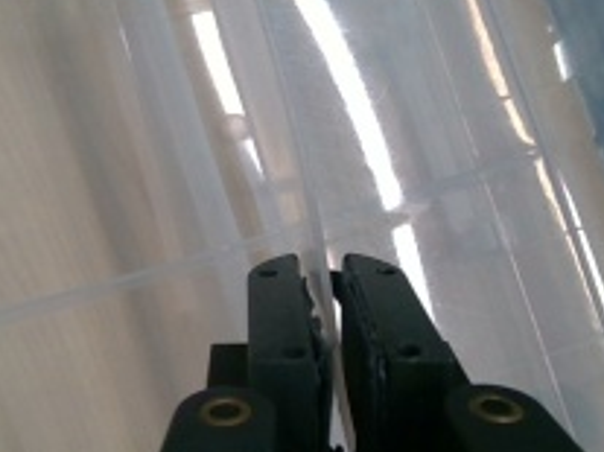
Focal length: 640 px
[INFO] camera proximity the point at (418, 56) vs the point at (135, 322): The point at (135, 322)
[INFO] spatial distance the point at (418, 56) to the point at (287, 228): 10.9 cm
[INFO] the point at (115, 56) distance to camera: 28.9 cm
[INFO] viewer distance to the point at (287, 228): 29.6 cm
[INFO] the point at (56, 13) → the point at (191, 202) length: 10.4 cm
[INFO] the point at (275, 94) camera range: 30.4 cm
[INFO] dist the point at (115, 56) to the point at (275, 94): 7.5 cm
